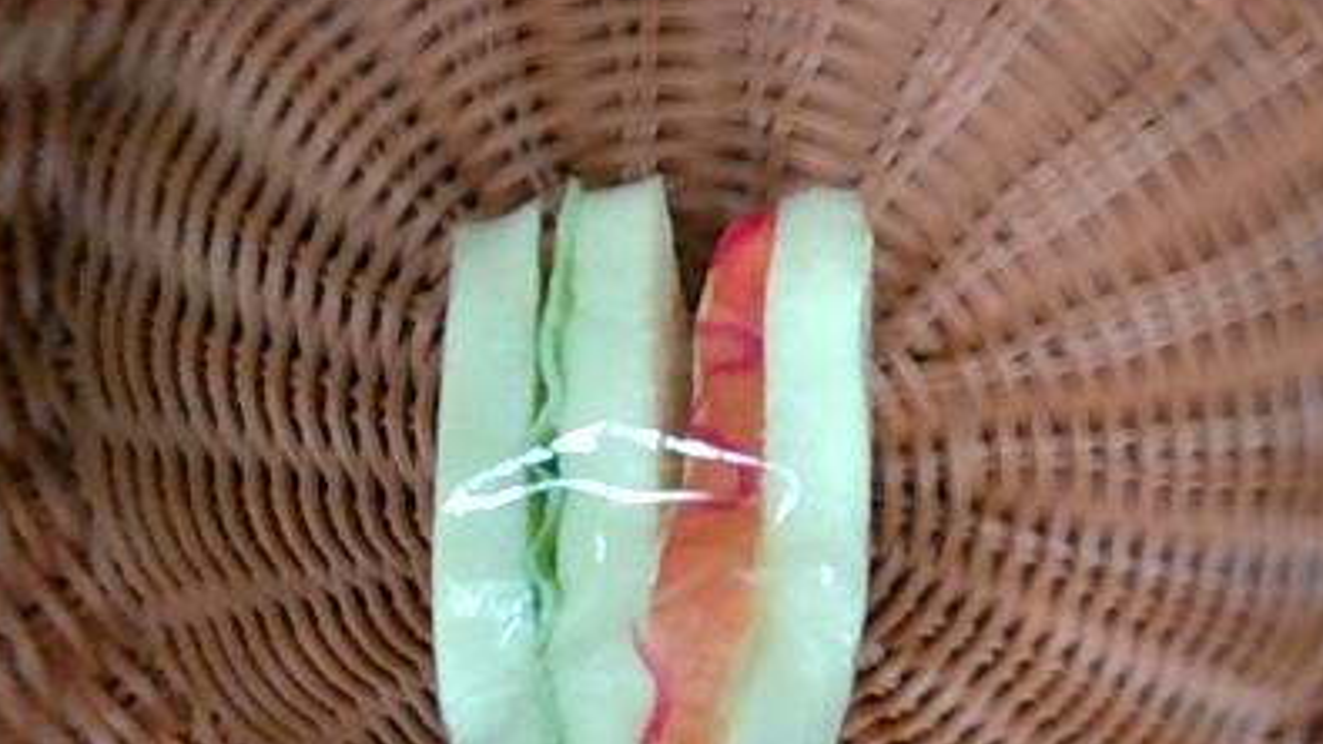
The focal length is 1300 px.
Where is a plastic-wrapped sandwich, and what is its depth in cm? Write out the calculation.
Location: (644, 534)
Edges: (437, 626), (859, 626)
Size in pixels = 859 - 437 = 422 px
Real size ≈ 4.4 cm
Depth = focal length × real size / size in pixels = 1300 × 4.4 / 422 = 13.6 cm
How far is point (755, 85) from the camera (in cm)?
18.4
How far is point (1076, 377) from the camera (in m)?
0.189
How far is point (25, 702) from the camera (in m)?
0.209
